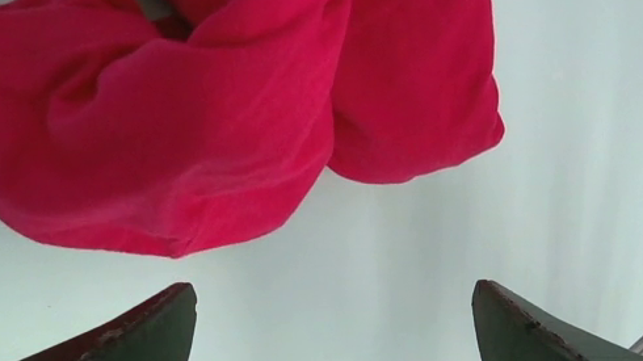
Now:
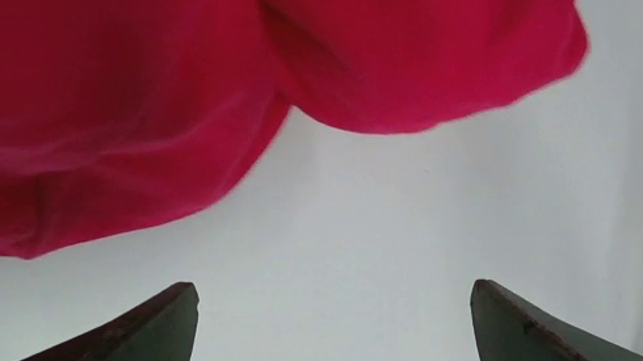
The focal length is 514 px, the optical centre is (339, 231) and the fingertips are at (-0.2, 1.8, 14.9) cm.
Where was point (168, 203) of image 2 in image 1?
[258, 224]
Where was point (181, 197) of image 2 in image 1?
[266, 221]
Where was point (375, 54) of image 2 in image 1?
[390, 133]
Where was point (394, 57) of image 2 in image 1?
[400, 134]
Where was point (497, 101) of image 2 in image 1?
[452, 162]
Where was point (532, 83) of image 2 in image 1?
[472, 152]
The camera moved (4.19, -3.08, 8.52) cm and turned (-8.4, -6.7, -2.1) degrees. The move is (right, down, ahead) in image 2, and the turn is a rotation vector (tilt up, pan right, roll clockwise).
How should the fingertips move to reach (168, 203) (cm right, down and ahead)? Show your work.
Match in image 1: (258, 224)
Lens distortion: small
With the camera's turn undone = (258, 224) rotated by (8.4, 6.7, 2.1) degrees = (320, 146)
Shift in x = 320 − 168 = 152 px
Pixels from centre = 320 − 339 = -19 px
Depth = (focal length × move right − pixels from centre × move ahead) / shift = (514 × 4.19 − (-19) × 8.52) / 152 = (2153.66 − (-161.88)) / 152 = 2315.54 / 152 = 15.2 cm
Right of the camera = (x − centre x) × depth / focal length = (168 − 339) × 15.2 / 514 = -5.1 cm
Down from the camera = (y − centre y) × depth / focal length = (203 − 231) × 15.2 / 514 = -0.8 cm
From the fingertips = (right, down, depth) − fingertips = (-5.1, -0.8, 15.2) − (-0.2, 1.8, 14.9) = (-4.9, -2.6, 0.3) cm
If I closed now, would that point be between the fingertips? no
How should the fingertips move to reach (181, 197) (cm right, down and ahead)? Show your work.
Match in image 1: (266, 221)
Lens distortion: small
With the camera's turn undone = (266, 221) rotated by (8.4, 6.7, 2.1) degrees = (328, 144)
Shift in x = 328 − 181 = 147 px
Pixels from centre = 328 − 339 = -11 px
Depth = (focal length × move right − pixels from centre × move ahead) / shift = (514 × 4.19 − (-11) × 8.52) / 147 = (2153.66 − (-93.72)) / 147 = 2247.38 / 147 = 15.3 cm
Right of the camera = (x − centre x) × depth / focal length = (181 − 339) × 15.3 / 514 = -4.7 cm
Down from the camera = (y − centre y) × depth / focal length = (197 − 231) × 15.3 / 514 = -1.0 cm
From the fingertips = (right, down, depth) − fingertips = (-4.7, -1.0, 15.3) − (-0.2, 1.8, 14.9) = (-4.5, -2.8, 0.4) cm
If I closed now, would that point be between the fingertips? no
